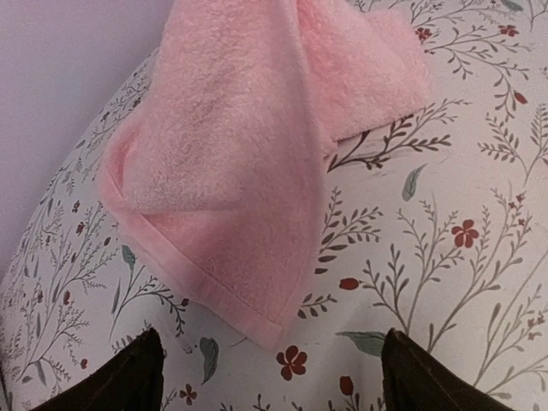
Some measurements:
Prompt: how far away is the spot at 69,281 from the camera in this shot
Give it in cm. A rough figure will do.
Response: 23 centimeters

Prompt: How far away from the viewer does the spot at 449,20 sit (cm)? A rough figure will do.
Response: 18 centimeters

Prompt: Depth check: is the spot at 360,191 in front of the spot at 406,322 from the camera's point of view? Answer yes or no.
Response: No

